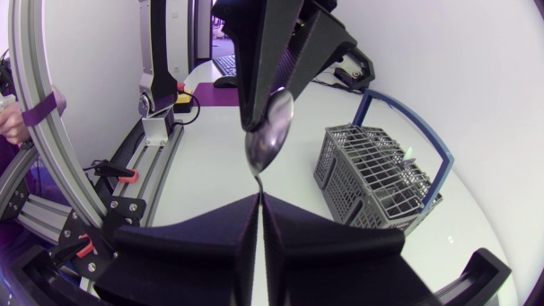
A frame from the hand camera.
Please estimate how far point <182, 118> lies from the basket located at <379, 177>.
They're about 55.1 centimeters apart.
Give me the range from the camera to the basket located at <379, 177>.
Around 27.6 centimeters.
Estimate how far from the lens the spoon located at <269, 131> is.
I'd say 7.7 centimeters.
How much distance separates the camera from point <112, 9>?
Maybe 97.9 centimeters.
